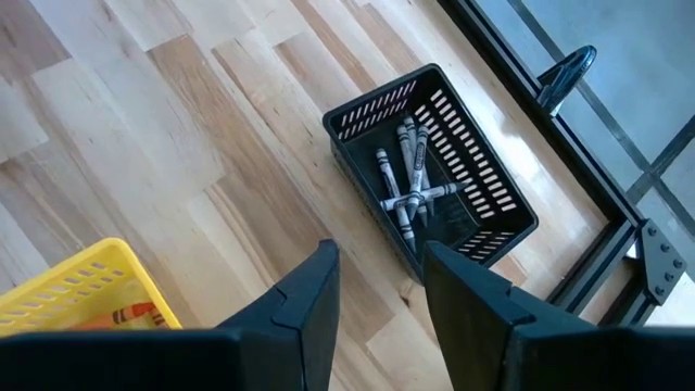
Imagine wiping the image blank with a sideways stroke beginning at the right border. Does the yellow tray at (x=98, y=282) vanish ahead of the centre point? no
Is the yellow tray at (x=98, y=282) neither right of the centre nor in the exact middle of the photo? yes
